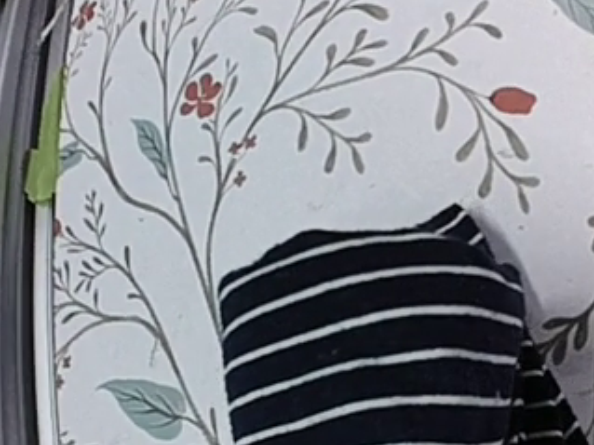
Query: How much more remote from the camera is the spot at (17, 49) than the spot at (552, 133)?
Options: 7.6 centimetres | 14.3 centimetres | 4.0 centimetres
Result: 14.3 centimetres
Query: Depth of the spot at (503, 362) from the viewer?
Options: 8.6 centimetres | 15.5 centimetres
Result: 8.6 centimetres
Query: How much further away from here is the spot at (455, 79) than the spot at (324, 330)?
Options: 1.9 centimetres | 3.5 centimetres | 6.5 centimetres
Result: 6.5 centimetres
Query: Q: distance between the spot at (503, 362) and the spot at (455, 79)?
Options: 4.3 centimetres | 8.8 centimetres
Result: 8.8 centimetres
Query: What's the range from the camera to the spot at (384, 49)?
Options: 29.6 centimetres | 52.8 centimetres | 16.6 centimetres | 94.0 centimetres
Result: 16.6 centimetres
